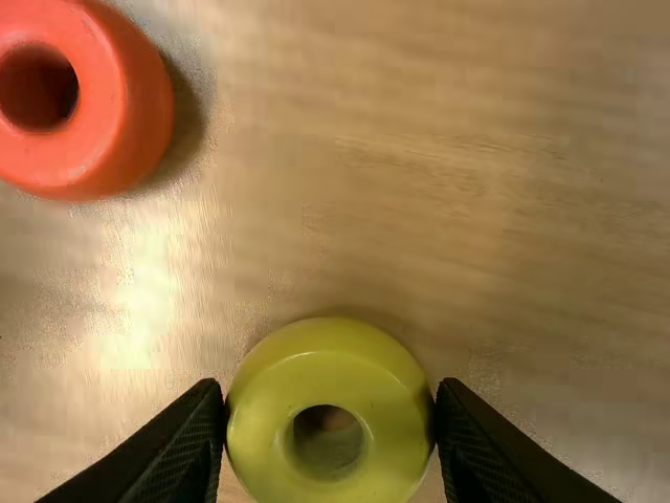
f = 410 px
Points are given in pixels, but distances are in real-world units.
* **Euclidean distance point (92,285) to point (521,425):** 11.7 cm
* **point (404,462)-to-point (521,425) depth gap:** 2.1 cm
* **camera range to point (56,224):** 10.3 cm
